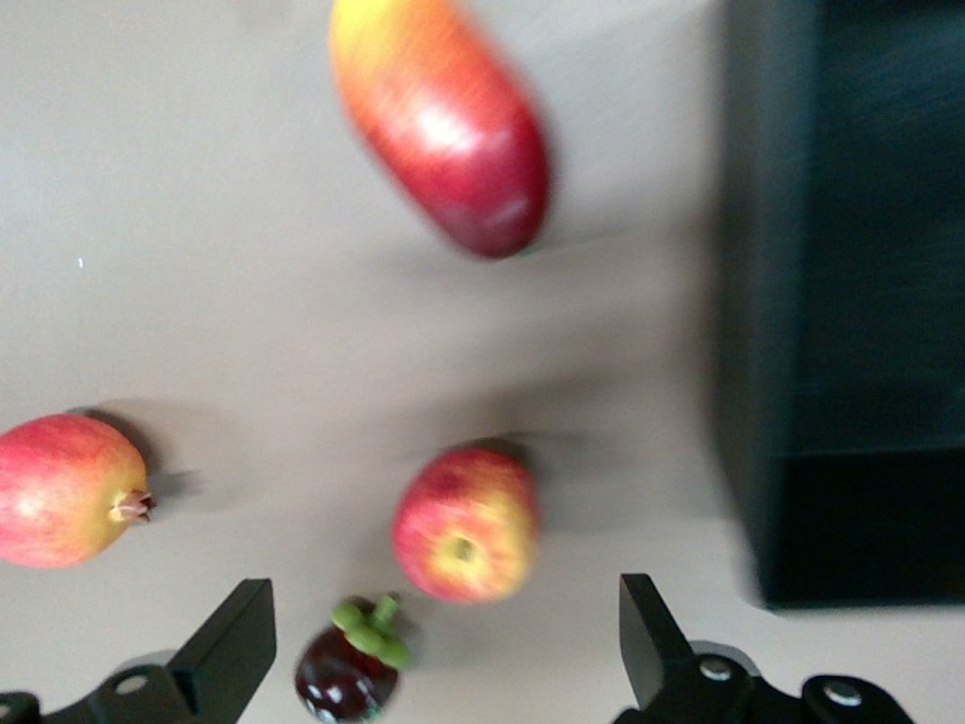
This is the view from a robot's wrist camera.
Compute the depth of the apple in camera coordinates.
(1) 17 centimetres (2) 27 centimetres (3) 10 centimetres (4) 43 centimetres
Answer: (2)
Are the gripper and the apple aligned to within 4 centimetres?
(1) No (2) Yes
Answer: (2)
